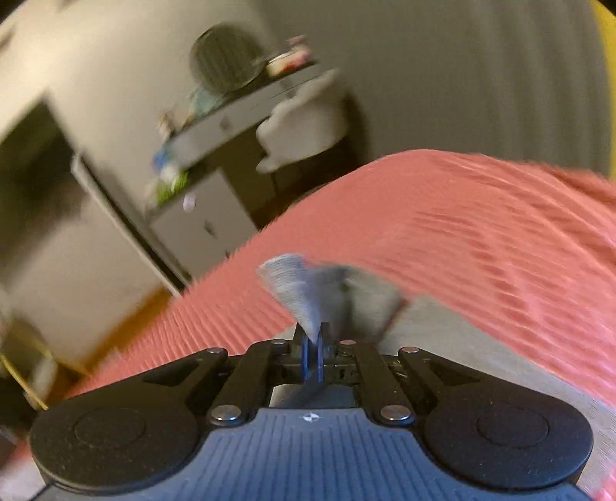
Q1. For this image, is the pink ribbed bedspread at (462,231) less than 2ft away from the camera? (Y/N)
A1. Y

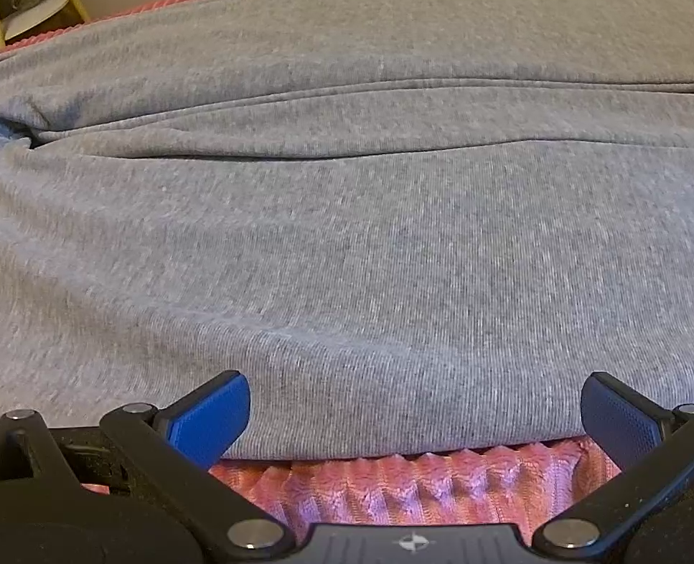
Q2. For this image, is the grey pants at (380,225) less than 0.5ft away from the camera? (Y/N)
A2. N

